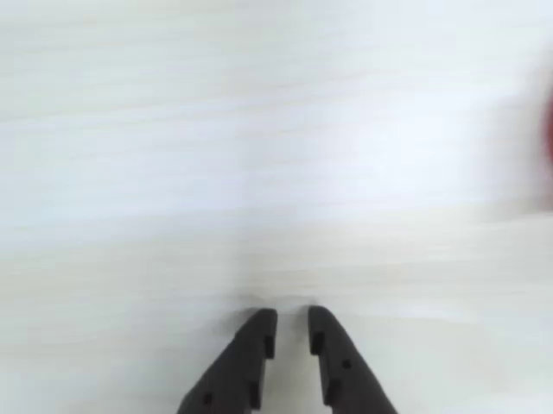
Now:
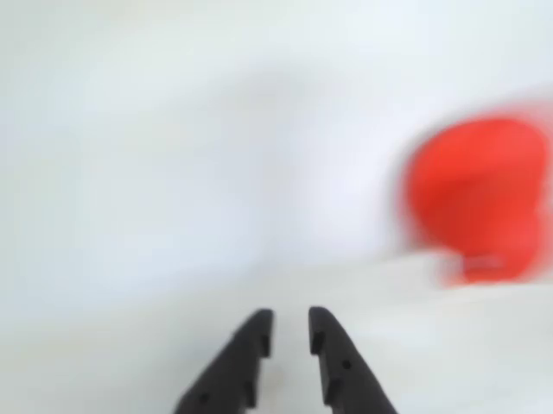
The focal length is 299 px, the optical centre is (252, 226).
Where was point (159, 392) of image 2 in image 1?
[154, 308]
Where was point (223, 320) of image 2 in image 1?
[243, 233]
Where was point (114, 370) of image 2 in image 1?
[98, 276]
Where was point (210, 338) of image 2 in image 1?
[223, 253]
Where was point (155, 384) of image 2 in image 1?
[149, 299]
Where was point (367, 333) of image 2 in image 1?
[431, 272]
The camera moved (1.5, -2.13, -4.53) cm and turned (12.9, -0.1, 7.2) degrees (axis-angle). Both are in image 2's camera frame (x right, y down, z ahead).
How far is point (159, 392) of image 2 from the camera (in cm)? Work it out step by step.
Match in image 1: (154, 308)
Lens distortion: small
With the camera's turn undone = (154, 308) rotated by (-12.9, 0.1, -7.2) degrees = (161, 400)
Parallax in y = 400 - 392 = 8 px, too small to triangulate
Estimated depth: about 16.7 cm
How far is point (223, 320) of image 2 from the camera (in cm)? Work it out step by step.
Match in image 1: (243, 233)
Lens distortion: small
With the camera's turn undone = (243, 233) rotated by (-12.9, 0.1, -7.2) degrees = (249, 303)
Parallax in x = 249 - 223 = 26 px
Pixels from centre = 249 - 252 = -3 px
Depth = (focal length * move right - pixels from centre * move ahead) / parallax = (299 * 1.5 - (-3) * (-4.53)) / 26 = (448.5 - 13.59) / 26 = 434.91 / 26 = 16.7 cm
